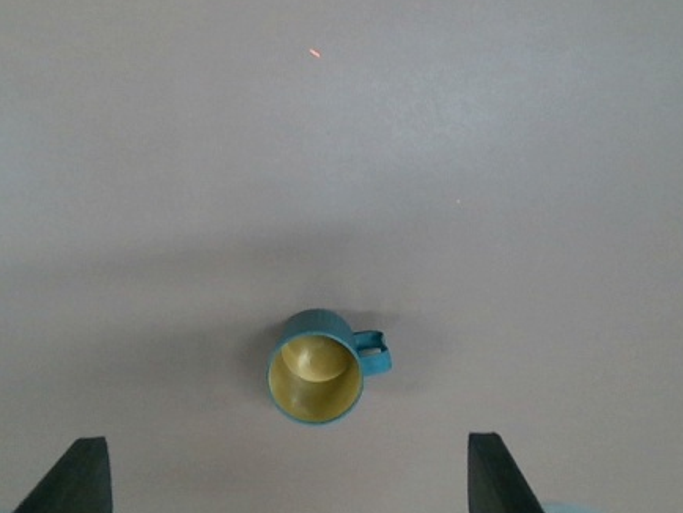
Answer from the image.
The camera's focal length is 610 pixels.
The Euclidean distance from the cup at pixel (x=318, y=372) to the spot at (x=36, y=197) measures thirty-three centimetres.
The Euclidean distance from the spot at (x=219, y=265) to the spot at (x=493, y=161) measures twenty-eight centimetres.
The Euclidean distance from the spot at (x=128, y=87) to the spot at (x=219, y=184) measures thirteen centimetres.
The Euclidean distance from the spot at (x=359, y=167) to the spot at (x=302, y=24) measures fourteen centimetres.
